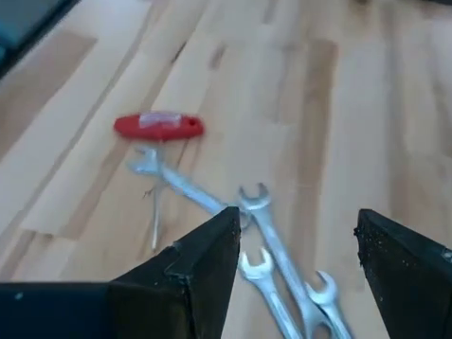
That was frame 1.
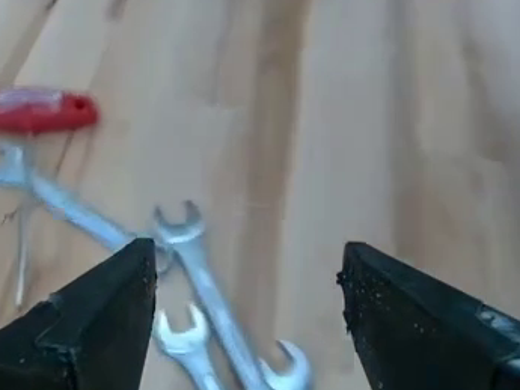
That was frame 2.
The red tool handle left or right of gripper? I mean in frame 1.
Left
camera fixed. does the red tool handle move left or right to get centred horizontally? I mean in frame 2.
Right
